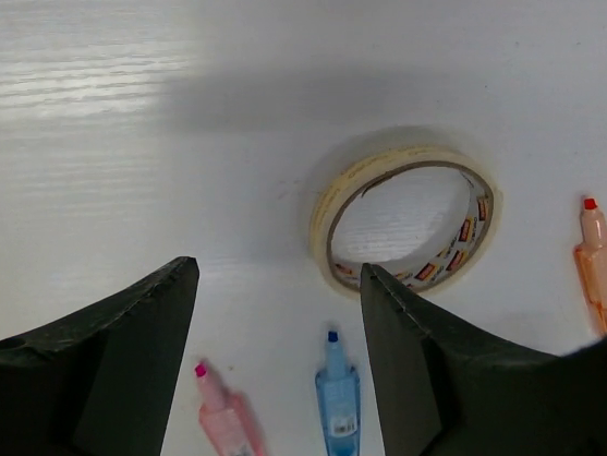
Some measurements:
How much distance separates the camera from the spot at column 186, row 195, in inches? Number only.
8.2

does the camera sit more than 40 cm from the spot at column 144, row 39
No

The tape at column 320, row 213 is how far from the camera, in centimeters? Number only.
21.3

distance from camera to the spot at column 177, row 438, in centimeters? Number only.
26.5

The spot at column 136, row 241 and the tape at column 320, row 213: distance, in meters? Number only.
0.093

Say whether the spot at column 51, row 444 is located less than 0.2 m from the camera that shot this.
Yes

